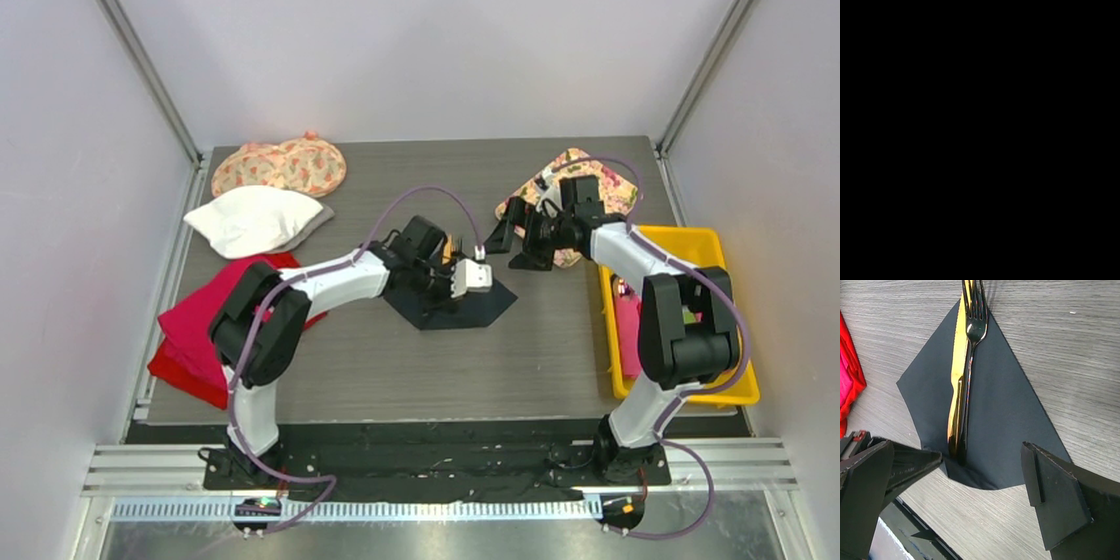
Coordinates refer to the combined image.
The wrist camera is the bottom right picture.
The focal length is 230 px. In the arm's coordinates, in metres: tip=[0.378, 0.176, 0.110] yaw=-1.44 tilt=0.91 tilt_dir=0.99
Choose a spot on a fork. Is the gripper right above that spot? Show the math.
Fork: pixel (975, 315)
Where the gripper would land: (1027, 416)
Offset right in the picture ≈ -0.060 m
Offset up in the picture ≈ 0.090 m
Picture right, in the arm's axes = (cos(yaw), sin(yaw)) = (cos(-1.44), sin(-1.44)) = (0.130, -0.991)
Picture up, in the arm's axes = (-sin(yaw), cos(yaw)) = (0.991, 0.130)
Move = offset right × picture right + offset up × picture up = -0.060 × (0.130, -0.991) + 0.090 × (0.991, 0.130) = (0.081, 0.071) m
Target = tip + move = (0.378, 0.176) + (0.081, 0.071) = (0.459, 0.247) m
Distance to move = √(0.081² + 0.071²) = 0.108 m
Lined up (within 0.02 m)? 0.108 ≥ 0.02, so no
